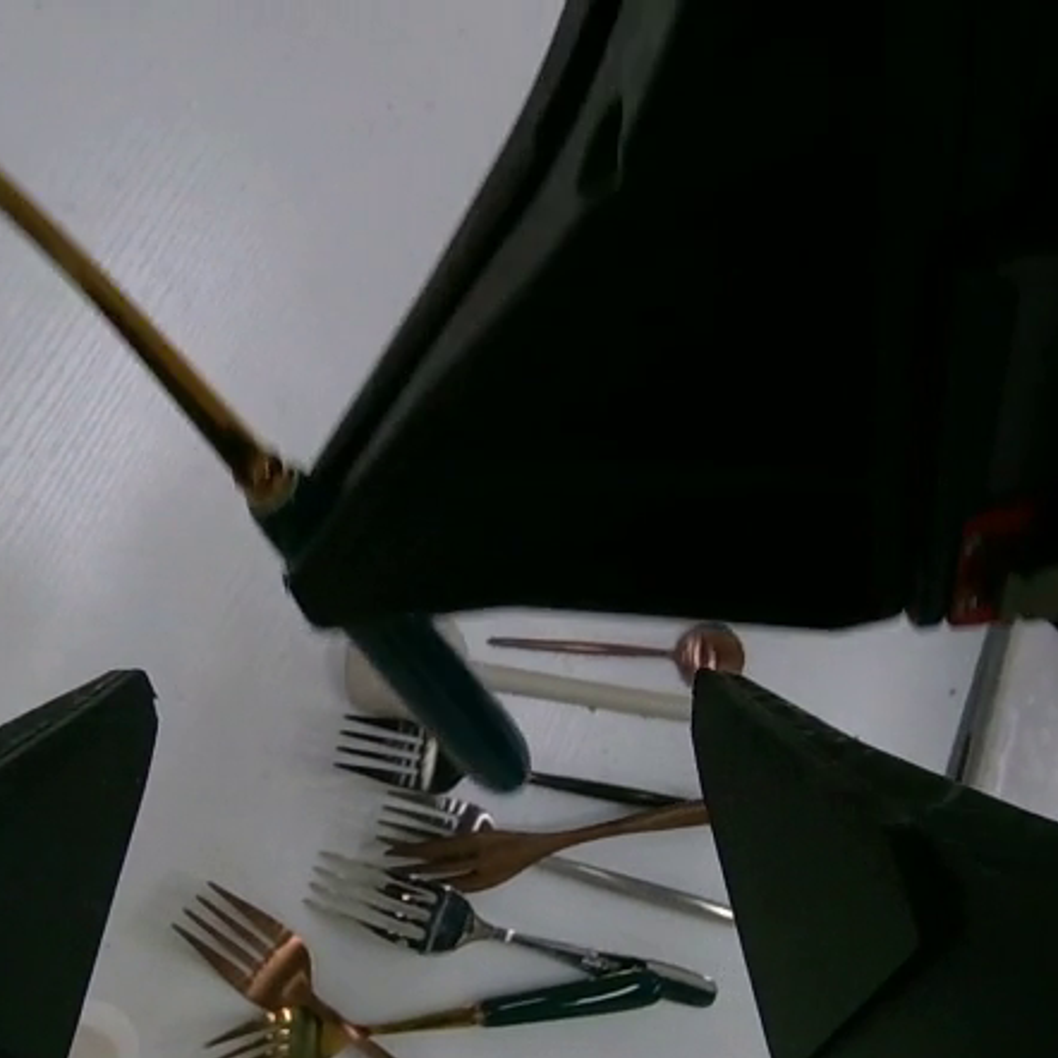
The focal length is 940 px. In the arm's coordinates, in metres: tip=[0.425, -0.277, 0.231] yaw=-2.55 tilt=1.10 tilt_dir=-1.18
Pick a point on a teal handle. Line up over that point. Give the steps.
Teal handle: at (623, 992)
Going straight down, the gripper lands at: (415, 689)
Offset right in the image ≈ 0.166 m
Offset up in the image ≈ -0.108 m
Image right, in the arm's axes = (cos(yaw), sin(yaw)) = (cos(-2.55), sin(-2.55)) = (-0.830, -0.558)
Image up, in the arm's axes = (-sin(yaw), cos(yaw)) = (0.558, -0.830)
Move = offset right * image right + offset up * image up = 0.166 * (-0.830, -0.558) + (-0.108) * (0.558, -0.830) = (-0.198, -0.003) m
Goal = tip + move = (0.425, -0.277) + (-0.198, -0.003) = (0.227, -0.280) m
Distance to move = sqrt((-0.198)^2 + (-0.003)^2) = 0.198 m
Lined up before moving (within 0.02 m)? 0.198 >= 0.02, so no
